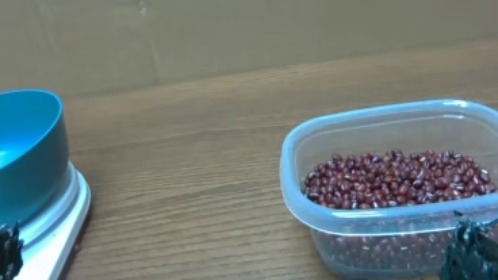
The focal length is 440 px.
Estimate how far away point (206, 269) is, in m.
0.32
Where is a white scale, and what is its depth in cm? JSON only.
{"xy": [50, 231], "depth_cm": 35.2}
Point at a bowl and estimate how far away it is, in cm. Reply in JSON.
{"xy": [378, 244], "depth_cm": 25.6}
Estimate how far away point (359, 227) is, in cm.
24.5
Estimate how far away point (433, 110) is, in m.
0.33
